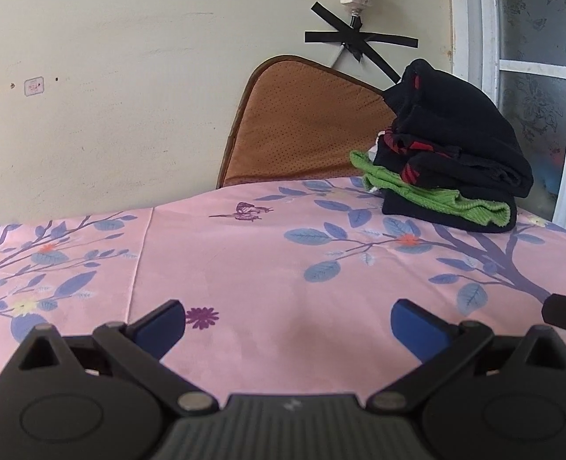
Along the camera's viewing axis, the spot at pixel column 295, row 64 is 44.7 cm out.
Relative to the camera, the pink flowered sheet at column 266, row 259 sits at a depth of 30.0 cm.
Measured from the camera, the brown perforated cushion at column 306, row 126 is 48.6 cm away.
Between the pink flowered sheet at column 266, row 259 and the brown perforated cushion at column 306, row 126, the distance is 26.8 cm.
